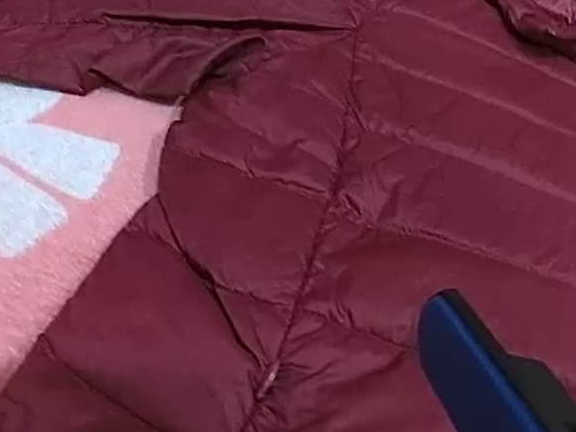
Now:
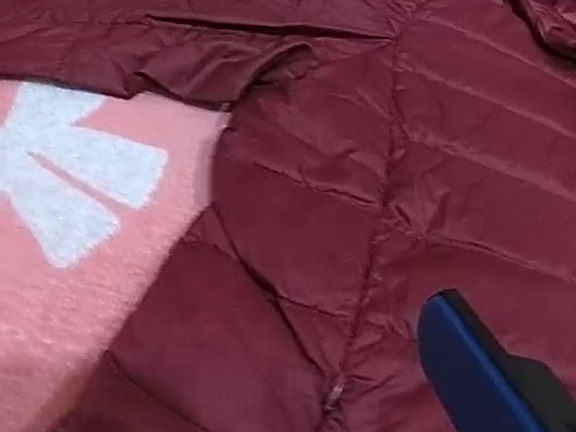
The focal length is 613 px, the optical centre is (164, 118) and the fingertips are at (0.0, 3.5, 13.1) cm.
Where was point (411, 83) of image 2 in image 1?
[370, 73]
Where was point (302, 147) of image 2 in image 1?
[251, 138]
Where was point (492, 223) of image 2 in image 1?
[449, 211]
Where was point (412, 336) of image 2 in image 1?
[356, 327]
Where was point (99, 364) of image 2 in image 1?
[35, 348]
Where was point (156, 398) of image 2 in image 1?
[88, 382]
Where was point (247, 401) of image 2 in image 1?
[177, 387]
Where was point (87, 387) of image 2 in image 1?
[21, 370]
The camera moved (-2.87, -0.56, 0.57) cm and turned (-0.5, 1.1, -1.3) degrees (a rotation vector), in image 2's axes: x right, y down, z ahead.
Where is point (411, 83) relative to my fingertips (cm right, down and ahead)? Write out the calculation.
Same point in image 1: (370, 73)
Lens distortion: too large to triangulate
Depth ≈ 31.6 cm
Right of the camera ≈ 13.5 cm
Down from the camera ≈ -1.9 cm
From the fingertips = (right, down, depth) - fingertips = (13.5, -1.9, 31.6) - (0.0, 3.5, 13.1) = (13.5, -5.4, 18.5) cm
Would closing now pinch that exact spot? no
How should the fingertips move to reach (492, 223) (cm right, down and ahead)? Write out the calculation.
Same point in image 1: (449, 211)
Lens distortion: too large to triangulate
Depth ≈ 24.9 cm
Right of the camera ≈ 15.0 cm
Down from the camera ≈ 4.8 cm
From the fingertips = (right, down, depth) - fingertips = (15.0, 4.8, 24.9) - (0.0, 3.5, 13.1) = (15.0, 1.3, 11.8) cm
Would closing now pinch that exact spot? no
